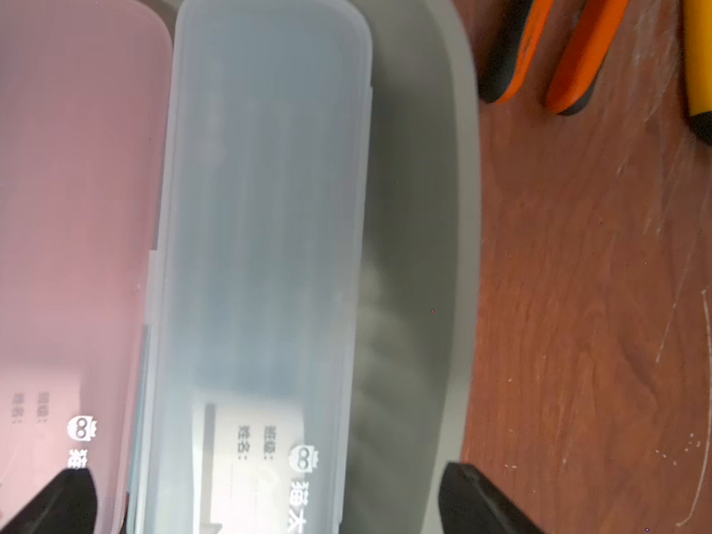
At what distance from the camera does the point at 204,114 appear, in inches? Roughly 5.9 in.
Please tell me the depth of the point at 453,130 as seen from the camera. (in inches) 6.0 in.
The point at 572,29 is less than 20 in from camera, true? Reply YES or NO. YES.
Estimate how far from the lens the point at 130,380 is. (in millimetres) 159 mm from the camera.
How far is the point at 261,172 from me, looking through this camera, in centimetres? 16.0 cm.
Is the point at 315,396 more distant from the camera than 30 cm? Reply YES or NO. NO.
